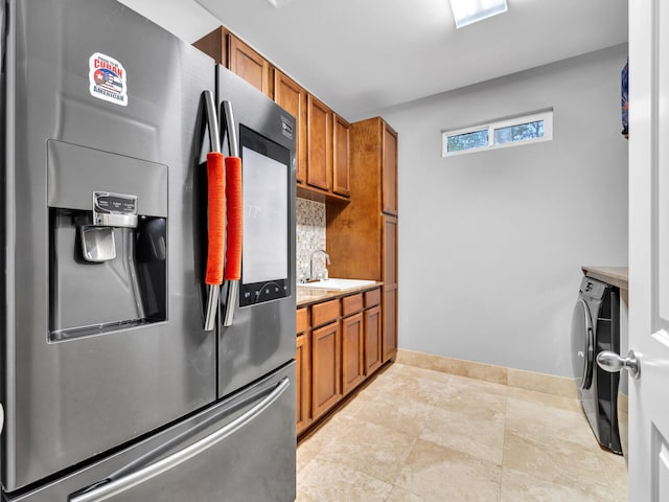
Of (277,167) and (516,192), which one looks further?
(516,192)

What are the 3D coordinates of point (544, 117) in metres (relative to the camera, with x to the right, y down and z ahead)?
(1.74, -1.11, 2.60)

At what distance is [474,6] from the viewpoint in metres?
1.90

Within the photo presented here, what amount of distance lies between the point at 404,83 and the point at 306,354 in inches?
94.3

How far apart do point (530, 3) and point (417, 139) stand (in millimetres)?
1352

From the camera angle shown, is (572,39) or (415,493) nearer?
(415,493)

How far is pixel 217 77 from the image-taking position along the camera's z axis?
0.93 meters

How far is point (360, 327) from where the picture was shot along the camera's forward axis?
249 centimetres

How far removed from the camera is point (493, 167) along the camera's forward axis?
2754 mm

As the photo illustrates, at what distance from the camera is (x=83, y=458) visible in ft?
2.15

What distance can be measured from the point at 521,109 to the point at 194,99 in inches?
109

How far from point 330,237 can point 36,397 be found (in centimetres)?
262

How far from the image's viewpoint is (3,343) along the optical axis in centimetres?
55

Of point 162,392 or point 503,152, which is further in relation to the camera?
point 503,152

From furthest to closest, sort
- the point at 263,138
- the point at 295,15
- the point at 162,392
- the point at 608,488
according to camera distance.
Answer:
the point at 295,15 > the point at 608,488 > the point at 263,138 > the point at 162,392

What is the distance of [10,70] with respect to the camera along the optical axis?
0.56 m

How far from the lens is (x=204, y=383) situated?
2.93 feet

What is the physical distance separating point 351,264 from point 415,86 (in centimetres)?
170

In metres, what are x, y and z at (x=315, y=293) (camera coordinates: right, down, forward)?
(-0.13, 0.28, 2.10)

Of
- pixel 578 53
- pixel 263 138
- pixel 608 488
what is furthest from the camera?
pixel 578 53

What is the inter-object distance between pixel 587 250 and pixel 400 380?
6.01 ft

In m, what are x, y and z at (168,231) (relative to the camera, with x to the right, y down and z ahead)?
(-0.42, -0.05, 0.80)

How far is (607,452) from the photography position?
69.2 inches
